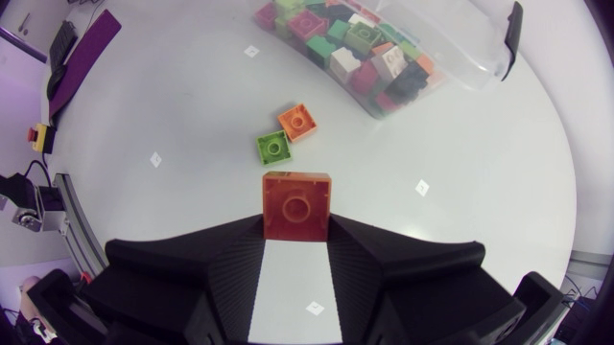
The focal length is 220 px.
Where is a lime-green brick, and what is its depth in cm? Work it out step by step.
Location: (273, 147)
Opposite edges: (258, 152), (288, 143)
Size in pixels = √((288 − 258)² + (152 − 143)²) = 31 px
True size ≈ 3.3 cm
Distance from the camera = focal length × true size / size in pixels = 220 × 3.3 / 31 = 23.4 cm
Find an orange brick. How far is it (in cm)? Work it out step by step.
Location: (298, 122)
Opposite edges: (283, 130), (310, 114)
Size in pixels = √((310 − 283)² + (130 − 114)²) = 31 px
True size ≈ 3.3 cm
Distance from the camera = focal length × true size / size in pixels = 220 × 3.3 / 31 = 23.4 cm
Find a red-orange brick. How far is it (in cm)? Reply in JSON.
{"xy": [296, 203], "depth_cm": 10.2}
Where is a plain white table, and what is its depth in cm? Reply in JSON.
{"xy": [173, 96], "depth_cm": 26.6}
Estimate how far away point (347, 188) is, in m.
0.237
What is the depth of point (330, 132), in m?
0.246
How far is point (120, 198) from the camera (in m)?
0.252
